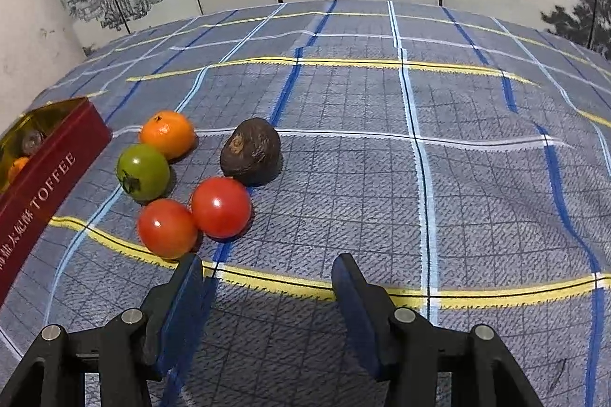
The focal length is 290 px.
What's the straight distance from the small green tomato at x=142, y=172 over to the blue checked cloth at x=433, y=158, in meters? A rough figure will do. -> Straight line: 0.18 m.
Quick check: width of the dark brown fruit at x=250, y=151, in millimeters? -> About 36 mm across.
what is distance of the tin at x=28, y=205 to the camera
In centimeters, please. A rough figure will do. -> Roughly 17 cm from the viewpoint.
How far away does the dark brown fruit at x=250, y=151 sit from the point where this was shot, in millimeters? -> 161 mm from the camera.
